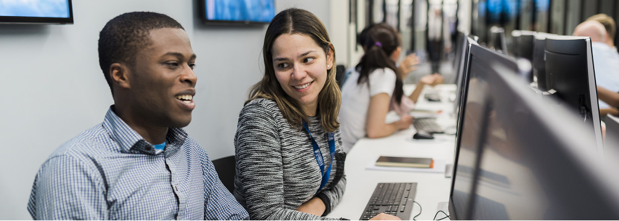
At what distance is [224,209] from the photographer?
112cm

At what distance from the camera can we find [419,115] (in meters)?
3.13

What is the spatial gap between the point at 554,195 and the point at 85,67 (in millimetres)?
1598

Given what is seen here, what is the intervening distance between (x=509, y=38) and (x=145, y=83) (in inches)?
363

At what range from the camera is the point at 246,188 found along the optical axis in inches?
48.6

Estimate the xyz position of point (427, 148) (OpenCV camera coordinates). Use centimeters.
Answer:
(58, 19, 222)

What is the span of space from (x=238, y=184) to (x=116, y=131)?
1.90 ft

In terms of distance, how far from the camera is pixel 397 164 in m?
1.89

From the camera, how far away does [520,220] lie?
0.51 m

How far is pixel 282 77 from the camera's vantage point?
138cm

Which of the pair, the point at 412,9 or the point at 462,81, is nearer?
the point at 462,81

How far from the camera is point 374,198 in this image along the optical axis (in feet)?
4.86

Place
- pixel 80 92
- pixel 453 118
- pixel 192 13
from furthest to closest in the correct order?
pixel 453 118 > pixel 192 13 > pixel 80 92

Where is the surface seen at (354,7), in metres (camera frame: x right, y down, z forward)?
(0.66, -1.50, 6.66)

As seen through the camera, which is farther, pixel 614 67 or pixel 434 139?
pixel 614 67

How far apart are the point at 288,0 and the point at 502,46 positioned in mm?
1605

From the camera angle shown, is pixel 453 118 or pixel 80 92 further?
pixel 453 118

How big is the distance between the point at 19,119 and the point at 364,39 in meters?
2.17

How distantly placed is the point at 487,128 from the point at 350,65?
207 inches

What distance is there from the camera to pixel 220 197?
1.13m

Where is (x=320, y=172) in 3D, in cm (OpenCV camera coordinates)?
(4, 19, 144)

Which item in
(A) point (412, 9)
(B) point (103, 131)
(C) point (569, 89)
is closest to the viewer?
(B) point (103, 131)

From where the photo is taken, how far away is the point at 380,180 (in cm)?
174
